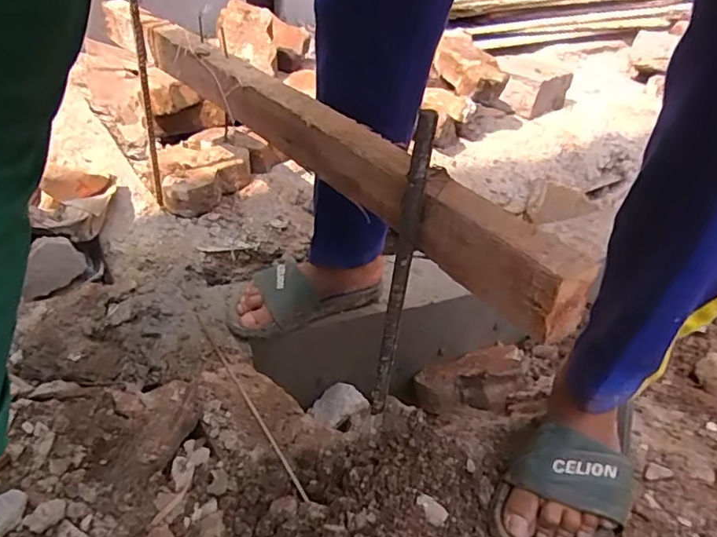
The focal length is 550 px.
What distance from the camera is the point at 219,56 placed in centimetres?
70.2

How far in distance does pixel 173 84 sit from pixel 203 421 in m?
0.775

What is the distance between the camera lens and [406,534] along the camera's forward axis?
18.99 inches

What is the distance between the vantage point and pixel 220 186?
3.406 ft

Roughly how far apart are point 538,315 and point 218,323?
0.536 meters

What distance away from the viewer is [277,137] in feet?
2.067

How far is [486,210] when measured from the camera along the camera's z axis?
0.429 m

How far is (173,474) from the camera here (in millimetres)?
566

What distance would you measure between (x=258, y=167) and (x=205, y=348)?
48.5cm

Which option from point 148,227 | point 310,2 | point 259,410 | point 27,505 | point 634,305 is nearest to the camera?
point 634,305

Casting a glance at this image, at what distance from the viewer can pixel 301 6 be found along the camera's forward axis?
1855 millimetres

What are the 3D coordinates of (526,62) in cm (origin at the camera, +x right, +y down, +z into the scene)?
(55.7, -69.4, 187.9)

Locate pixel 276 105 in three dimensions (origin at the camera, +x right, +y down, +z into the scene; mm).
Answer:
(-93, -183, 603)

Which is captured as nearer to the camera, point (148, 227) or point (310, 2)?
point (148, 227)

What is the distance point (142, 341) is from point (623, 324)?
574 millimetres

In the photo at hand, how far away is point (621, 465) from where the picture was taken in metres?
0.562

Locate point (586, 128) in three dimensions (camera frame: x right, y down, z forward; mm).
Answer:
(689, -428, 1719)

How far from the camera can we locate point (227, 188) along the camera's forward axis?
3.457 feet

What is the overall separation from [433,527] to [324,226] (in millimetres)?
405

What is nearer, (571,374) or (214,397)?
(571,374)

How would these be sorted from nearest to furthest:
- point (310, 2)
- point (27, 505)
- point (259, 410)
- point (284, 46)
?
point (27, 505), point (259, 410), point (284, 46), point (310, 2)

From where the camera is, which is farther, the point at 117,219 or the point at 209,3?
the point at 209,3

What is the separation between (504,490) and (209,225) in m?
0.653
